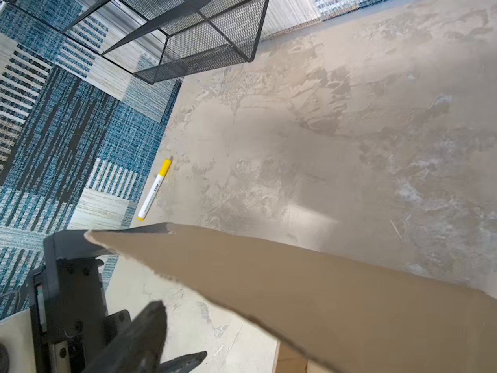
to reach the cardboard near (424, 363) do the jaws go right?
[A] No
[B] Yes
[B] Yes
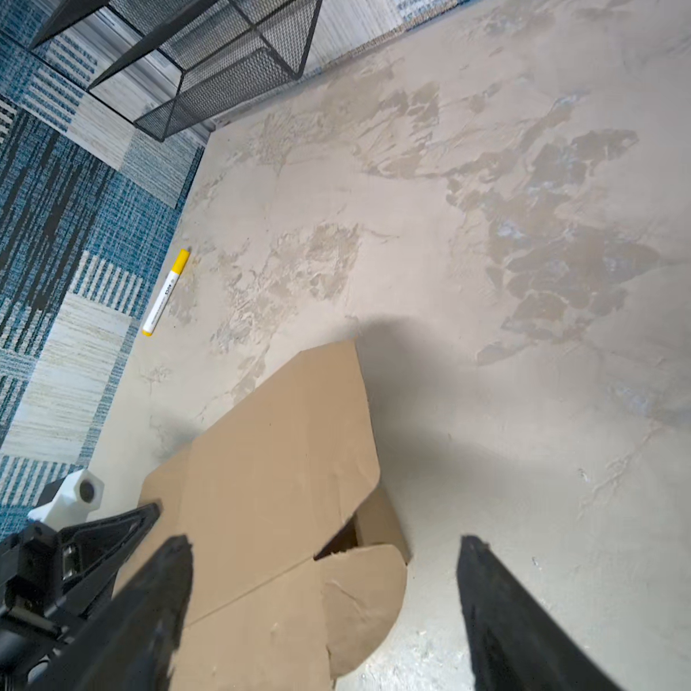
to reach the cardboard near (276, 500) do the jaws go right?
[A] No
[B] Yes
[A] No
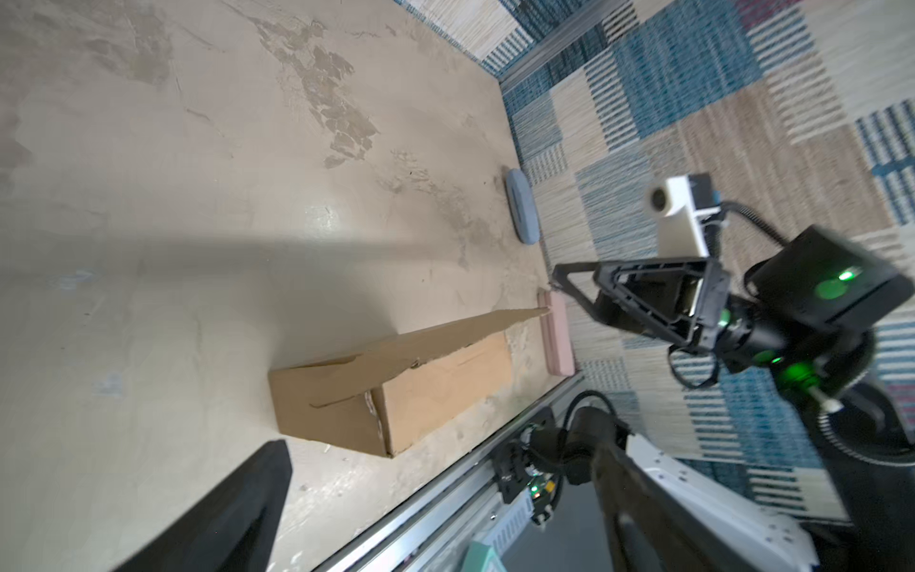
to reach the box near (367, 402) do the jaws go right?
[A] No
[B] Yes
[A] No
